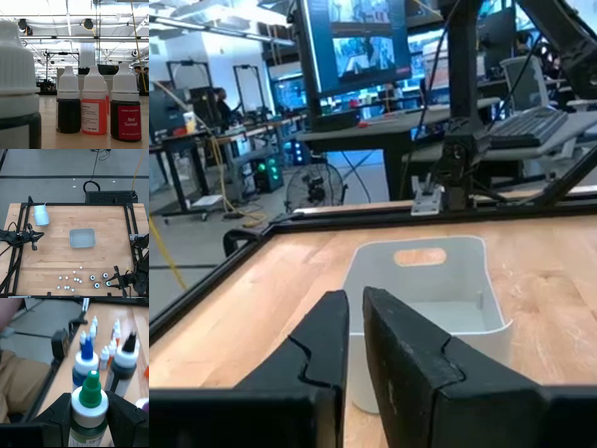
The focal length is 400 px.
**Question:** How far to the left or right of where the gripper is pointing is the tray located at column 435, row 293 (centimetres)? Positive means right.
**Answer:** 12.8

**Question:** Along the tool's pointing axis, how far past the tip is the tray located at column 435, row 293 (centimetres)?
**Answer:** 31.2

